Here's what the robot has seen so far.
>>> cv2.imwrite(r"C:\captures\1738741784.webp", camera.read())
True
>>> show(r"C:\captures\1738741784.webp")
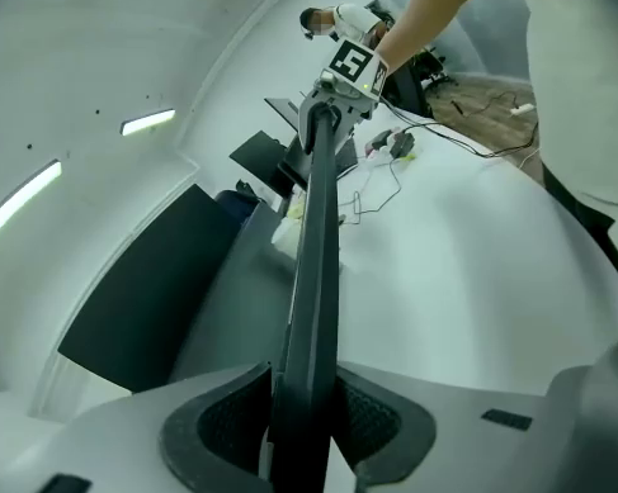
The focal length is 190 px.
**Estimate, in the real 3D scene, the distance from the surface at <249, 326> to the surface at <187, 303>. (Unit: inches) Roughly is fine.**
7 in

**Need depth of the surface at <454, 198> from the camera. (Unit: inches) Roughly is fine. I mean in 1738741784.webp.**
15 in

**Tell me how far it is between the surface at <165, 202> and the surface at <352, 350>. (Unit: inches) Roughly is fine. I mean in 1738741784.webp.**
154 in

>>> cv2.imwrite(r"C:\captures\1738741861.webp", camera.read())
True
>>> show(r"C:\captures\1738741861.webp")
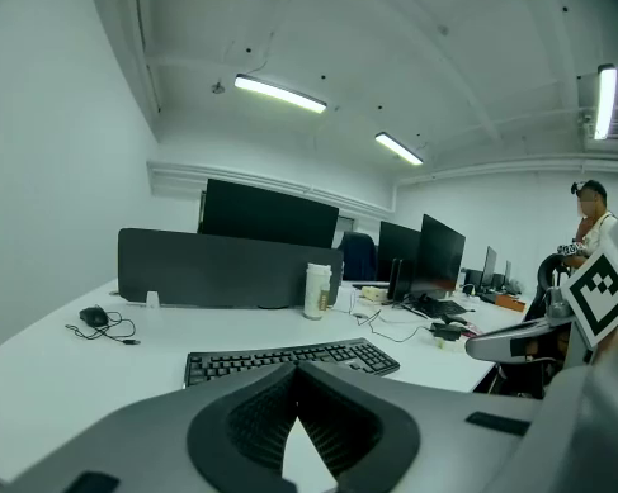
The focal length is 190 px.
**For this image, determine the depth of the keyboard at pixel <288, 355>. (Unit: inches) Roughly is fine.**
14 in

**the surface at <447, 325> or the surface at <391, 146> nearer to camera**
the surface at <447, 325>

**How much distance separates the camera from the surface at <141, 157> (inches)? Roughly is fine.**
80 in

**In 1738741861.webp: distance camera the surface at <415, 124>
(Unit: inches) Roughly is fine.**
122 in

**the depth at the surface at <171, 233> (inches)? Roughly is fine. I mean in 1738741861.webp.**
20 in

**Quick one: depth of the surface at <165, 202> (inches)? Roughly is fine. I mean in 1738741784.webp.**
117 in

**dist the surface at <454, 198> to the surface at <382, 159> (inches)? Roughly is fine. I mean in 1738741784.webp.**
15 in

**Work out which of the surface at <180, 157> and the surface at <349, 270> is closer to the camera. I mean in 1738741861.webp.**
the surface at <349, 270>

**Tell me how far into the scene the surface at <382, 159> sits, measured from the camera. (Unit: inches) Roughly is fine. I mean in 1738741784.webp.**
27 in

